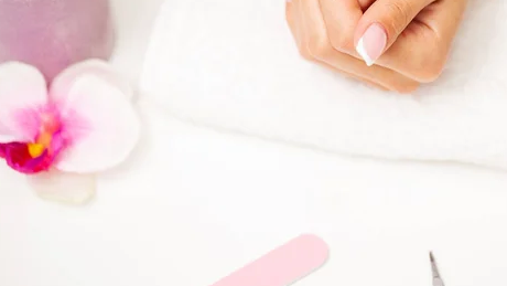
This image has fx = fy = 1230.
the orchid petal near (x=96, y=127) grip opening (cm) = 4.0
